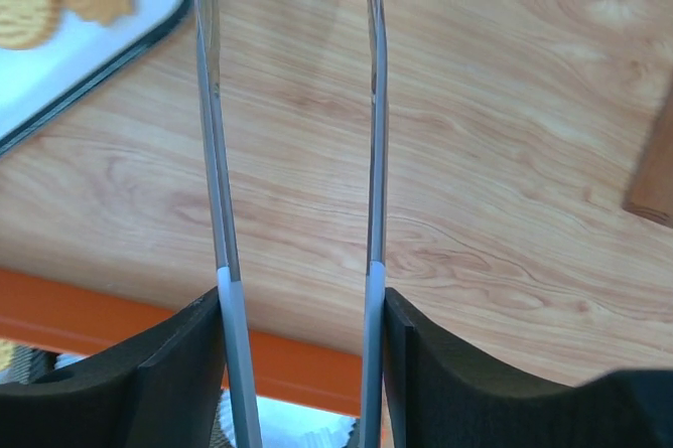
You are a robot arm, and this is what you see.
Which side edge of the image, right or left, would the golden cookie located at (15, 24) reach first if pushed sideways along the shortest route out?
Left
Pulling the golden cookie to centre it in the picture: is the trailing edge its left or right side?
Left
